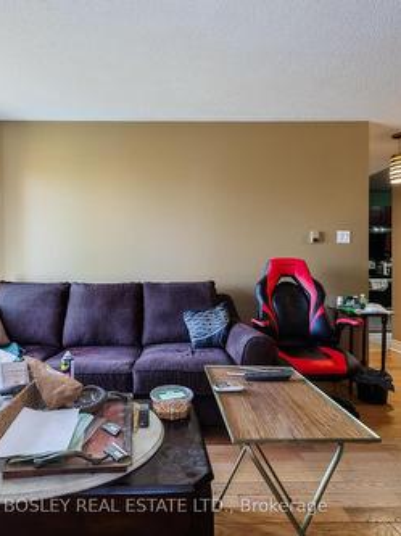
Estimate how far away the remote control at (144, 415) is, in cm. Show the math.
Edge pixels: (144, 403), (143, 428)
Real size across the line of sight ≈ 9.0 cm
Apparent size = √((144 - 143)² + (428 - 403)²) = 25 px
Focal length ≈ 340 px
Depth = focal length · real size / apparent size = 340 · 9.0 / 25 = 122.4 cm
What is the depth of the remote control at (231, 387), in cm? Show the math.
Edge pixels: (213, 388), (245, 387)
Real size across the line of sight ≈ 13.4 cm
Apparent size = √((245 - 213)² + (388 - 387)²) = 32 px
Depth = focal length · real size / apparent size = 340 · 13.4 / 32 = 142.4 cm
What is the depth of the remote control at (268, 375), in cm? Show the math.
Edge pixels: (244, 376), (292, 373)
Real size across the line of sight ≈ 22.1 cm
Apparent size = √((292 - 244)² + (376 - 373)²) = 48 px
Depth = focal length · real size / apparent size = 340 · 22.1 / 48 = 156.5 cm
